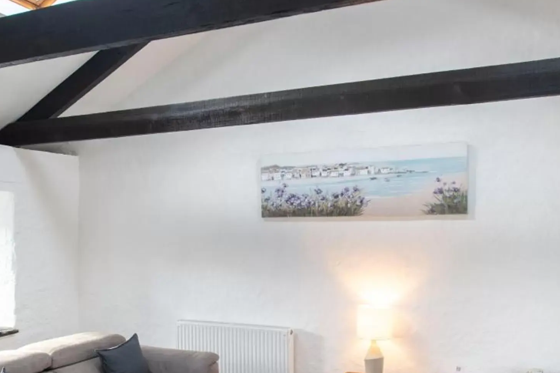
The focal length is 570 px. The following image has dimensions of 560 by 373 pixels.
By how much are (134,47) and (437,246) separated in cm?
278

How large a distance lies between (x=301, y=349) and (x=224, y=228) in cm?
119

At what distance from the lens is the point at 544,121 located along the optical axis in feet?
13.1

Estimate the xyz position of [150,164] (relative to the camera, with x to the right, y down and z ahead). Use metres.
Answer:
(-1.18, -0.19, 5.12)

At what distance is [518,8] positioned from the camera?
4.10 meters

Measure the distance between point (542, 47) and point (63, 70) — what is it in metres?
3.50

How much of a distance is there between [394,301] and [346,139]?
1.28 meters

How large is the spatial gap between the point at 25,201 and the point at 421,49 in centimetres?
349

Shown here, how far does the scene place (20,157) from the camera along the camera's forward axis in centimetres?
484

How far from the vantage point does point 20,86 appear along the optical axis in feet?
14.1

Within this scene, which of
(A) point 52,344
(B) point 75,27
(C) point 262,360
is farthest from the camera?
(C) point 262,360

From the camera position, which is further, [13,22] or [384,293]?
[384,293]

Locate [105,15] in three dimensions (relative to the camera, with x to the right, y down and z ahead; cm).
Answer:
(-68, -67, 222)

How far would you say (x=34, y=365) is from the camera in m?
3.43

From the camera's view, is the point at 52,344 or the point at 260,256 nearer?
the point at 52,344

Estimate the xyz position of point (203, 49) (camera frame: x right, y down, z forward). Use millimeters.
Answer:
(-671, -1183, 4982)

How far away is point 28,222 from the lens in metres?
4.85

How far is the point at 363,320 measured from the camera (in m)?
4.06

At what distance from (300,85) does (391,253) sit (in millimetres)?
1511

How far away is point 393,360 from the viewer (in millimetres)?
4241

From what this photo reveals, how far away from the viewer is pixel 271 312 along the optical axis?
4.63m

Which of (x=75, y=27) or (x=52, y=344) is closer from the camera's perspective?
(x=75, y=27)

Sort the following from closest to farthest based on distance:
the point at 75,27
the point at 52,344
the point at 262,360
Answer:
1. the point at 75,27
2. the point at 52,344
3. the point at 262,360
